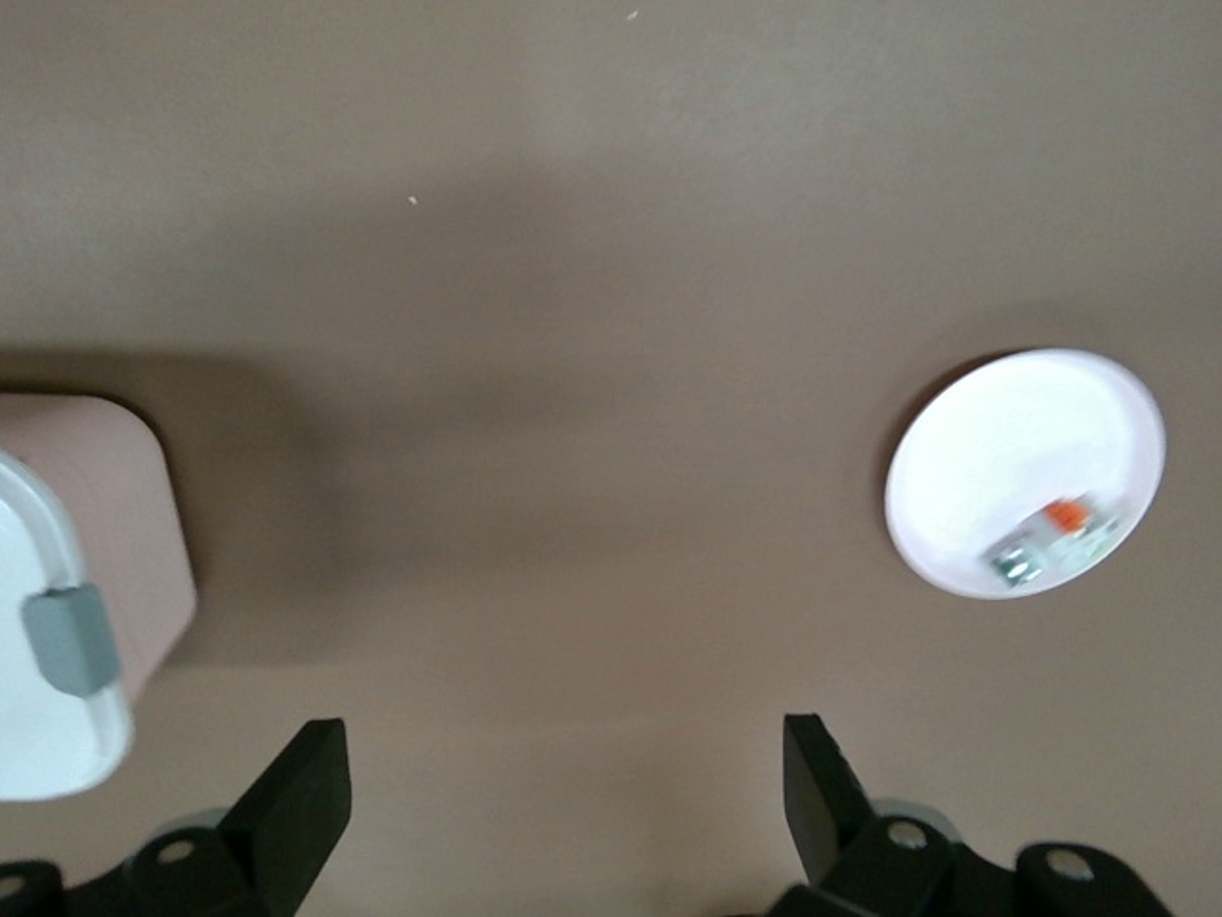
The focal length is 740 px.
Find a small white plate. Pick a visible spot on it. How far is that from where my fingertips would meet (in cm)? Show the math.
Where the fingertips would meet: at (566, 730), depth ~ 16.4 cm
Small white plate: at (1037, 428), depth ~ 50.8 cm
Forward = object depth - fingertip depth = 50.8 - 16.4 = 34.4 cm
Right of the fingertips ~ 30.4 cm
Down from the fingertips ~ -8.2 cm
Straight-line distance = sqrt(forward**2 + right**2 + down**2) = sqrt(34.4**2 + 30.4**2 + (-8.2)**2) = 46.6 cm
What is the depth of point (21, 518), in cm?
37.0
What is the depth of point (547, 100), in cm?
43.4
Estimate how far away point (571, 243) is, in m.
0.465
